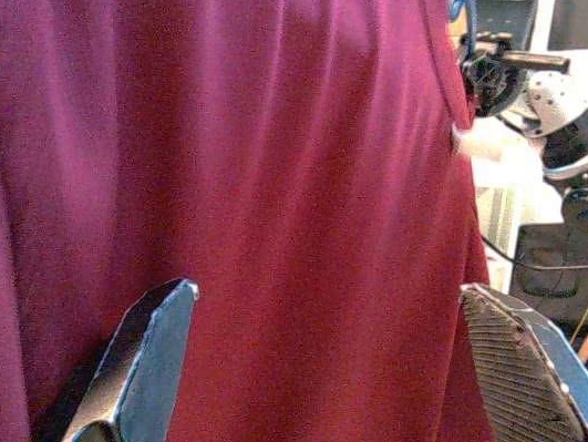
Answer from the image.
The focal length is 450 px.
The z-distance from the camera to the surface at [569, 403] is 7 centimeters.
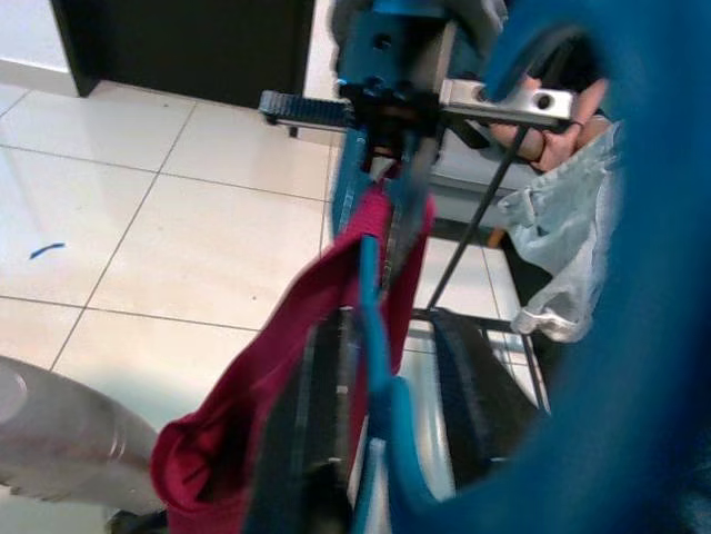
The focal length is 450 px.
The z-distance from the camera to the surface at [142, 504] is 46 centimeters.
